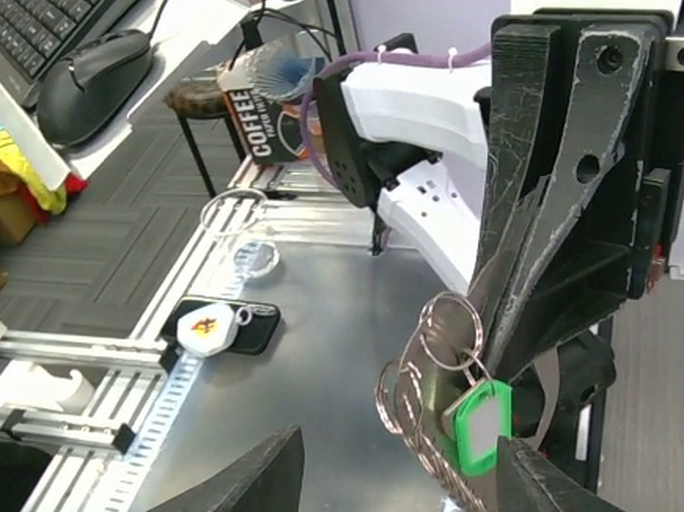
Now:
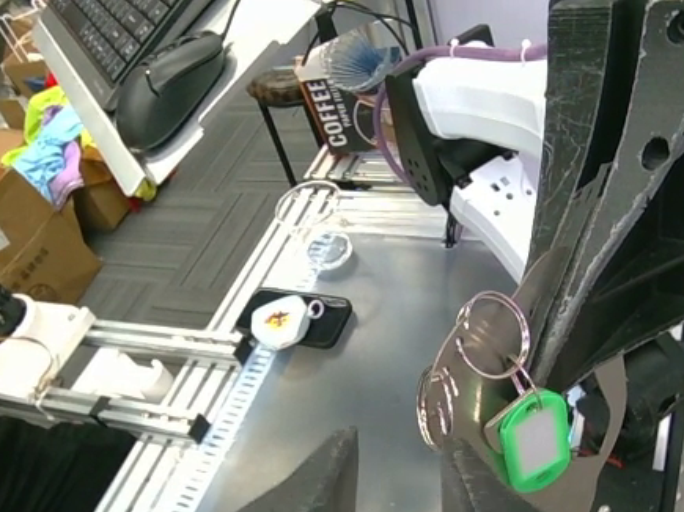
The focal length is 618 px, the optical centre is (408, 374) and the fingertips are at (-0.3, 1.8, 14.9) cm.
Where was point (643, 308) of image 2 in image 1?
[577, 304]
